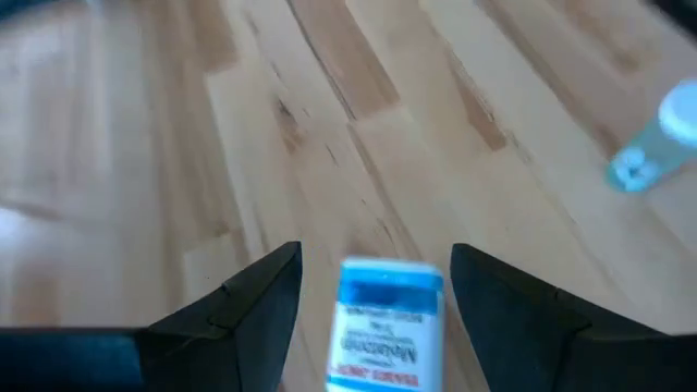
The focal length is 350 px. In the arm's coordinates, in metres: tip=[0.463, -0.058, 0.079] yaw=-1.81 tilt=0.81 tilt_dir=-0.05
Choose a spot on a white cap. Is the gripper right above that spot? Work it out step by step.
White cap: at (679, 105)
Spot straight below the gripper: (403, 305)
Error right in the image ~ 0.123 m
Error up in the image ~ 0.068 m
Image right, in the arm's axes = (cos(yaw), sin(yaw)) = (cos(-1.81), sin(-1.81)) = (-0.237, -0.972)
Image up, in the arm's axes = (-sin(yaw), cos(yaw)) = (0.972, -0.237)
Move = error right * image right + error up * image up = 0.123 * (-0.237, -0.972) + 0.068 * (0.972, -0.237) = (0.037, -0.136) m
Goal = tip + move = (0.463, -0.058) + (0.037, -0.136) = (0.500, -0.194) m
Distance to move = sqrt(0.037**2 + (-0.136)**2) = 0.141 m
Lined up (within 0.02 m)? 0.141 >= 0.02, so no
